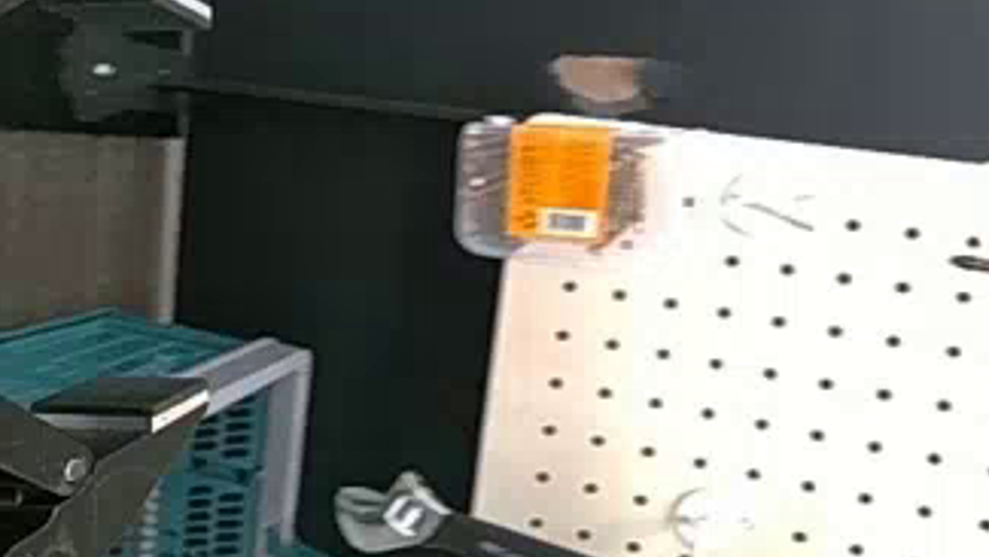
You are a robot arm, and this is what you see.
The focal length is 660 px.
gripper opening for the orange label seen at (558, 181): 1.7 in
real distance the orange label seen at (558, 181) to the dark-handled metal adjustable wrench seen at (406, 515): 7.0 in
